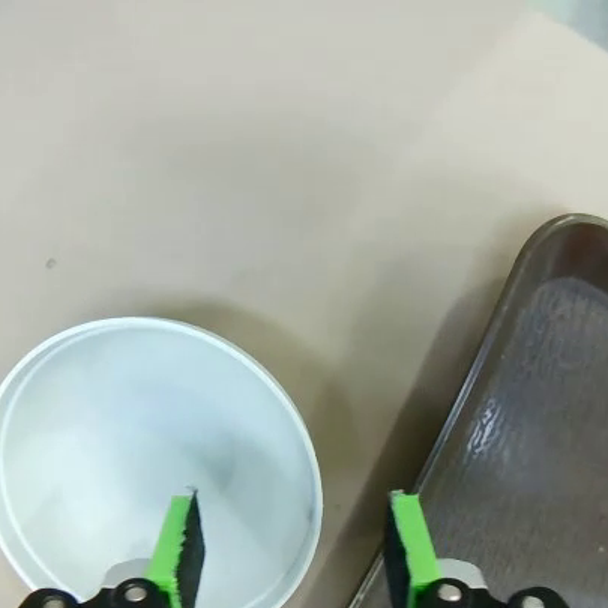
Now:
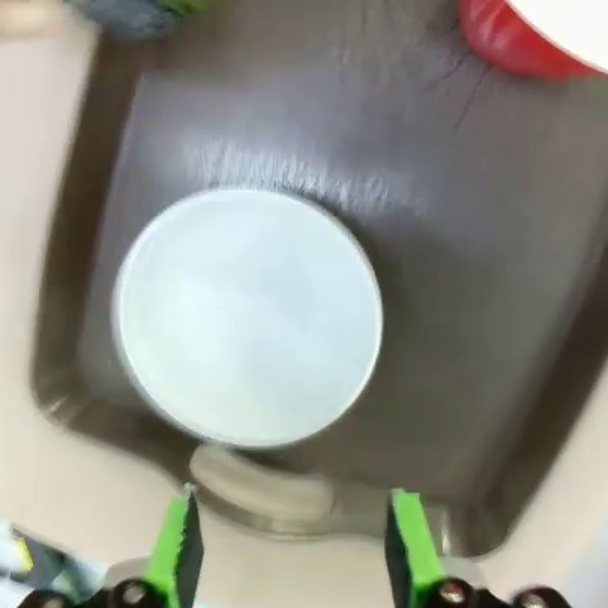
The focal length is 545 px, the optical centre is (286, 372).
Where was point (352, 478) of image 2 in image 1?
out of view
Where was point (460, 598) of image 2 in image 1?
on the gripper
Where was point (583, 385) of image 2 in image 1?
out of view
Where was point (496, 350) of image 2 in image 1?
out of view
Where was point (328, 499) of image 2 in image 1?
out of view
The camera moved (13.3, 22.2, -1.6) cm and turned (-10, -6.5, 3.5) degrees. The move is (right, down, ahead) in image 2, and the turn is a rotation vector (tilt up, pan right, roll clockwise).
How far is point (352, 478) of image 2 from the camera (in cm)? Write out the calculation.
Same point in image 1: out of view, so can't triangulate
Depth by eye ≈ 31.0 cm
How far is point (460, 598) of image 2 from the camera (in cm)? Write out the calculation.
Same point in image 1: it moves with the camera, so can't triangulate
Depth by eye ≈ 10.7 cm
